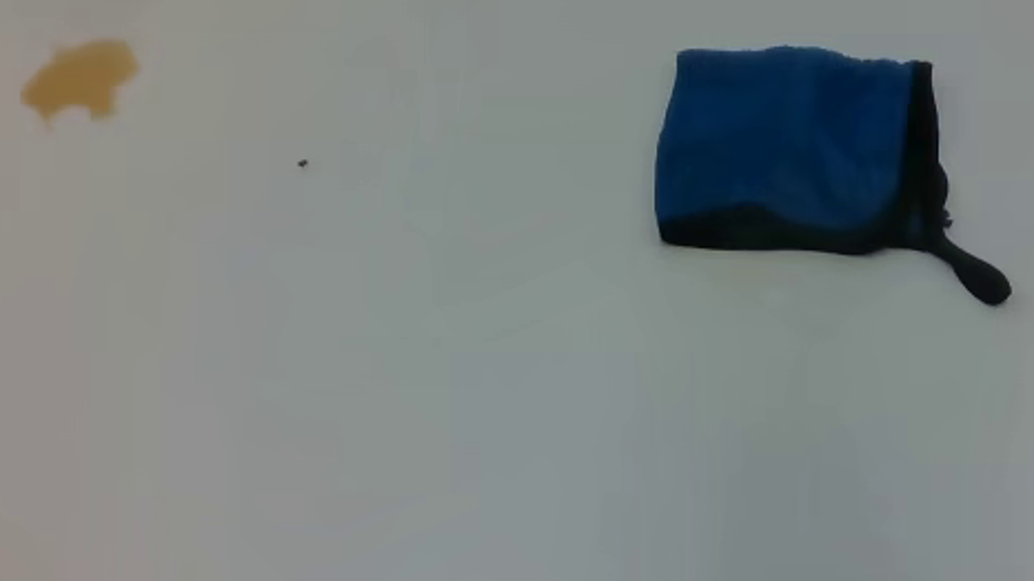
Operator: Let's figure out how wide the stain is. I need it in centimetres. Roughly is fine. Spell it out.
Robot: Five centimetres
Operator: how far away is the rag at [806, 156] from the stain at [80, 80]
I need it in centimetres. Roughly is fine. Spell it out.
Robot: Thirty-three centimetres
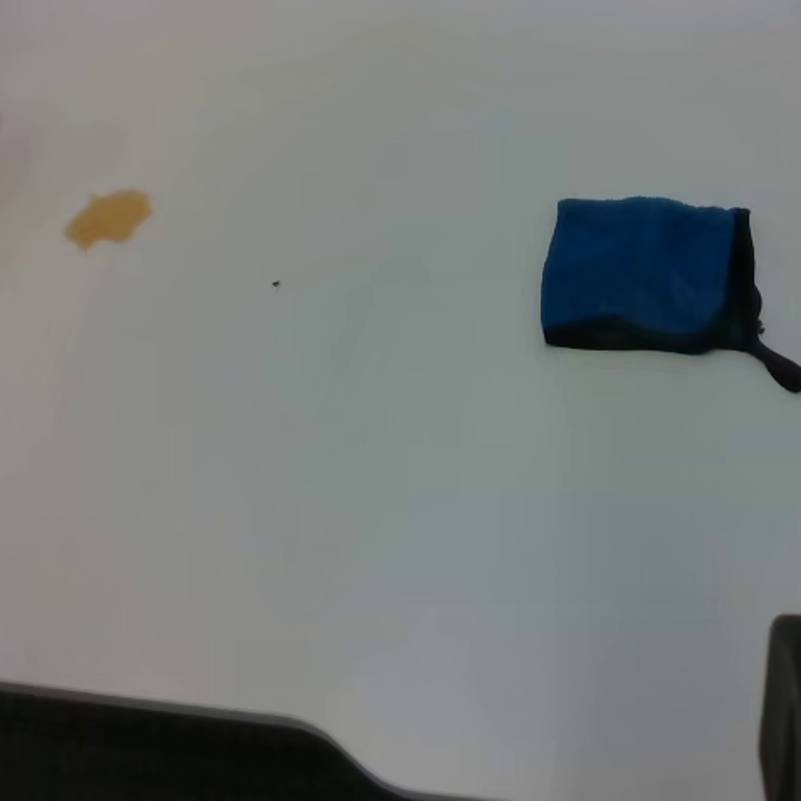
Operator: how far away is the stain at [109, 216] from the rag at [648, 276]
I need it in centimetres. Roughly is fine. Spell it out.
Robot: Thirty-three centimetres
